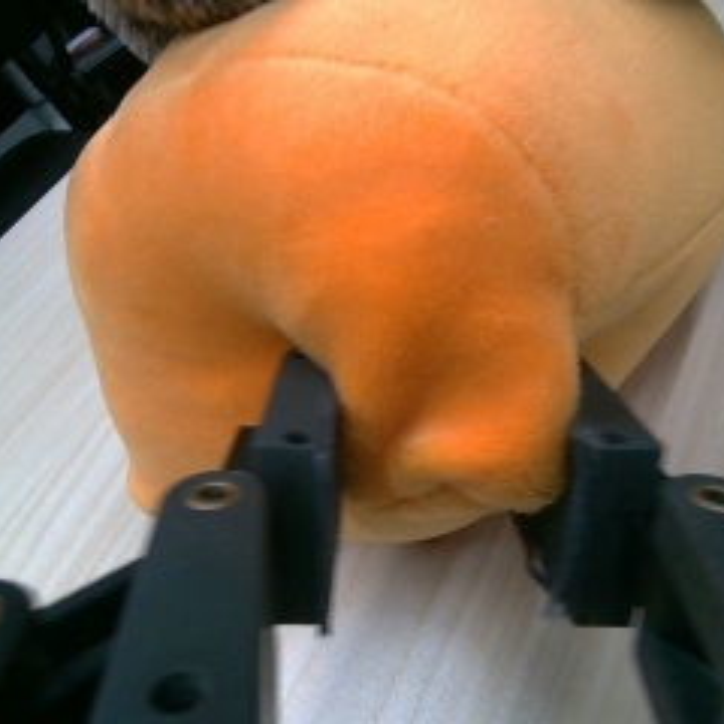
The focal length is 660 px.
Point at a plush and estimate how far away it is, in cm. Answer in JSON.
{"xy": [408, 188], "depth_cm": 8.6}
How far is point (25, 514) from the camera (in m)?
0.21
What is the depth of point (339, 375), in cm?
8.2
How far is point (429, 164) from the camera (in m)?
0.09
